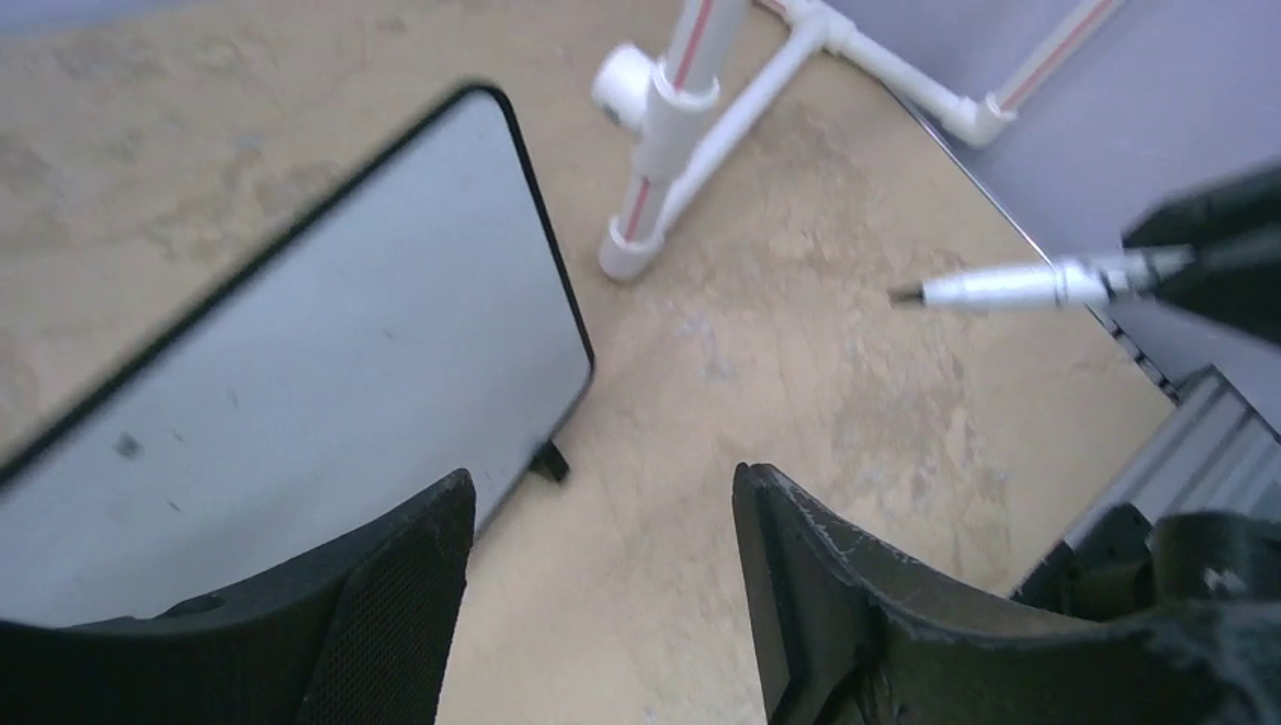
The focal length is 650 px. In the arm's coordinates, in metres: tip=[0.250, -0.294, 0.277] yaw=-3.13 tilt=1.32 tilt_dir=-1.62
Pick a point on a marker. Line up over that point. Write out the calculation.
Marker: pixel (1091, 280)
Spot straight below the gripper: (534, 609)
Gap right in the image ~ 0.091 m
Gap up in the image ~ 0.033 m
Image right, in the arm's axes = (cos(yaw), sin(yaw)) = (cos(-3.13), sin(-3.13)) = (-1.000, -0.012)
Image up, in the arm's axes = (-sin(yaw), cos(yaw)) = (0.012, -1.000)
Move = gap right * image right + gap up * image up = 0.091 * (-1.000, -0.012) + 0.033 * (0.012, -1.000) = (-0.091, -0.034) m
Goal = tip + move = (0.250, -0.294) + (-0.091, -0.034) = (0.159, -0.328) m
Distance to move = sqrt((-0.091)**2 + (-0.034)**2) = 0.097 m
Lined up already (within 0.02 m)? 0.097 >= 0.02, so no
